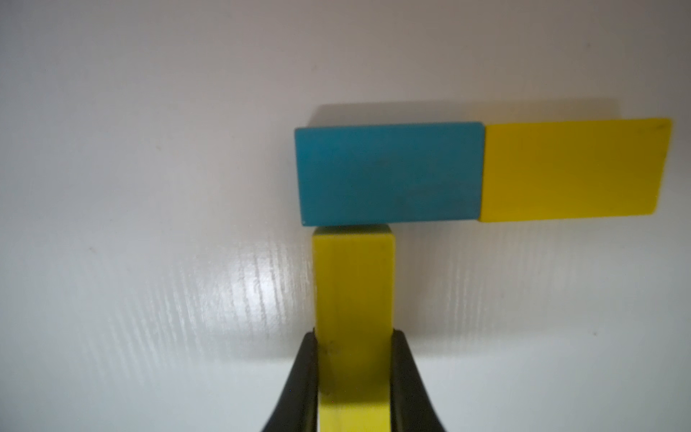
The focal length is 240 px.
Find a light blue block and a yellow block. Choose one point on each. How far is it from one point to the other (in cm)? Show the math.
Light blue block: pixel (392, 173), depth ~ 8.0 cm
Yellow block: pixel (569, 168), depth ~ 8.1 cm
Difference in the image plane ~ 6.0 cm
Depth difference = 8.1 - 8.0 = 0.1 cm
Total distance = sqrt(difference in the image plane**2 + depth difference**2) = sqrt(6.0**2 + 0.1**2) = 6.0 cm
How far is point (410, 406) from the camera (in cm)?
6.5
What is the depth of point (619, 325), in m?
0.108
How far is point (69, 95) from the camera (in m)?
0.081
